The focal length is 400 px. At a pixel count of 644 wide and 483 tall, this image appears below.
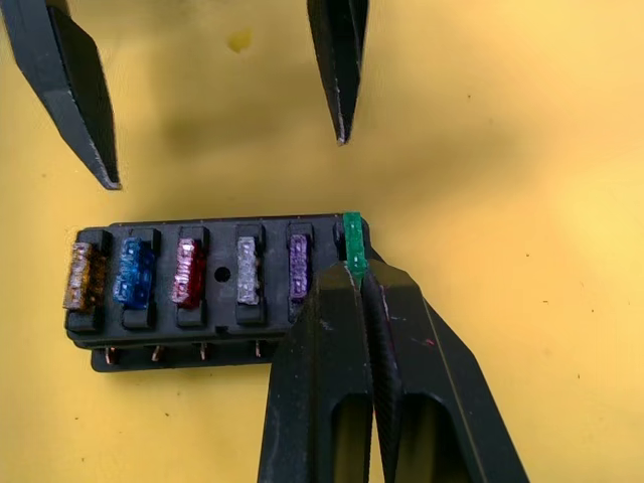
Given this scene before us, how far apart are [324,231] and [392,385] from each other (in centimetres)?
6.4

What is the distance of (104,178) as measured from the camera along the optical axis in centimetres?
11.0

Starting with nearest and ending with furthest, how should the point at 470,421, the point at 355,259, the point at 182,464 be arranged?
the point at 470,421 < the point at 355,259 < the point at 182,464

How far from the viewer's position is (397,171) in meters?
0.152

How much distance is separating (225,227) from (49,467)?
0.292 feet

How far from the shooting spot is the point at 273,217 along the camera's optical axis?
0.417 ft

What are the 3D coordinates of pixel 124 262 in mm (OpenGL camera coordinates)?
(-56, -7, -110)

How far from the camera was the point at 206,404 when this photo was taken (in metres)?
0.124

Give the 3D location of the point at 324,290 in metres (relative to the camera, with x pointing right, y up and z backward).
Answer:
(0.000, -0.010, -0.076)

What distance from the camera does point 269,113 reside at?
157mm

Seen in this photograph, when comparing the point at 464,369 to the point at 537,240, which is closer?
the point at 464,369

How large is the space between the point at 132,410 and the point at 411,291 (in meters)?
0.100

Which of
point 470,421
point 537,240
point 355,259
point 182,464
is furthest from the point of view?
point 537,240

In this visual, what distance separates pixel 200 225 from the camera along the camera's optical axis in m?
0.119

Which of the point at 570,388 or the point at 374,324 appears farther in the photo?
the point at 570,388

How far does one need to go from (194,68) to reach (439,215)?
0.116m

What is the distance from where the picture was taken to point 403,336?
6.6 centimetres

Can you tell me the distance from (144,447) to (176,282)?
2.18 inches

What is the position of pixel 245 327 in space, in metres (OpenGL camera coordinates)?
(-0.022, -0.025, -0.110)

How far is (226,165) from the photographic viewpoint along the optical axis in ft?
0.490

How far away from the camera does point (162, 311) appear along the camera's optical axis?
0.112 meters

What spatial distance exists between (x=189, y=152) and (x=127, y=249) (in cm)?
5.3

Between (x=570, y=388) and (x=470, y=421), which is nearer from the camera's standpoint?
(x=470, y=421)
